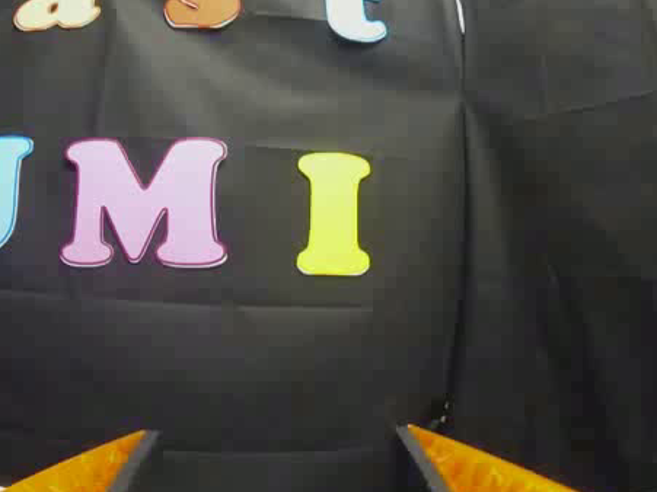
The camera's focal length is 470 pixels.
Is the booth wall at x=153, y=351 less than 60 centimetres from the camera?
No.
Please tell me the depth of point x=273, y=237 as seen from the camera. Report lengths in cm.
102 centimetres.
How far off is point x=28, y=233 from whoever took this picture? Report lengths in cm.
87 centimetres.
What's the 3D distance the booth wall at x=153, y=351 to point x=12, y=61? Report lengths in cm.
87 centimetres.
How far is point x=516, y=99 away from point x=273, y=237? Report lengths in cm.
69 centimetres.
